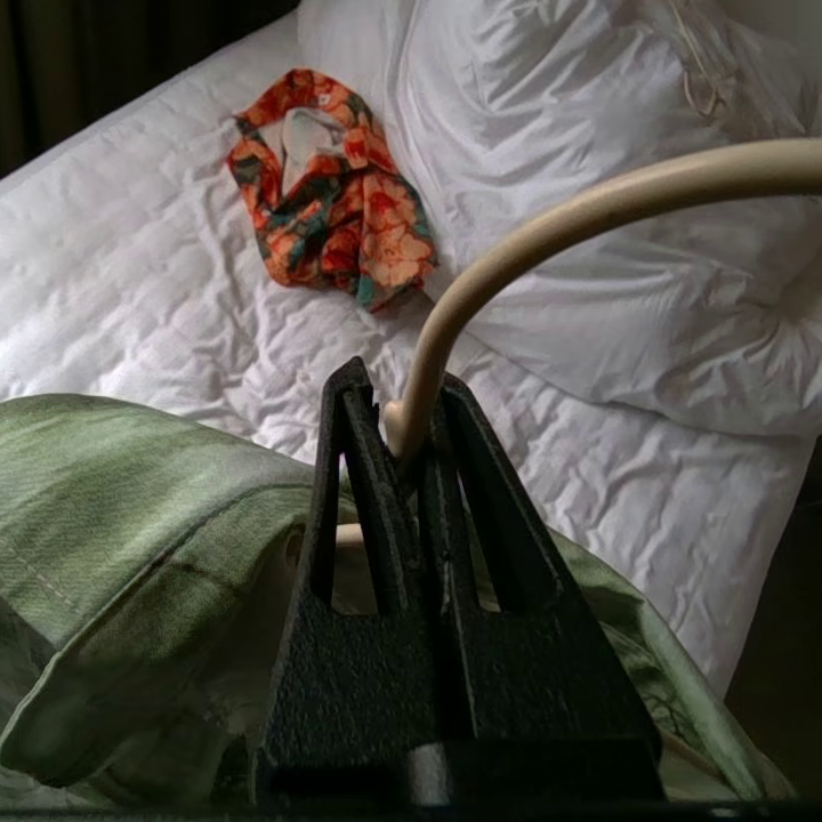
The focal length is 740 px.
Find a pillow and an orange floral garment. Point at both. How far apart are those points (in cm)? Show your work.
Pillow: at (719, 317), depth ≈ 97.7 cm
Orange floral garment: at (344, 232), depth ≈ 101.5 cm
Difference across the image ≈ 51.6 cm
Depth difference = 101.5 - 97.7 = 3.8 cm
Straight-line distance = √(difference across the image² + depth difference²) = √(51.6² + 3.8²) = 51.7 cm
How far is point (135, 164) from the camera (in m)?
1.110
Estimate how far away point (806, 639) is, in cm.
168.3
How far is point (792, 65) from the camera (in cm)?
114.7
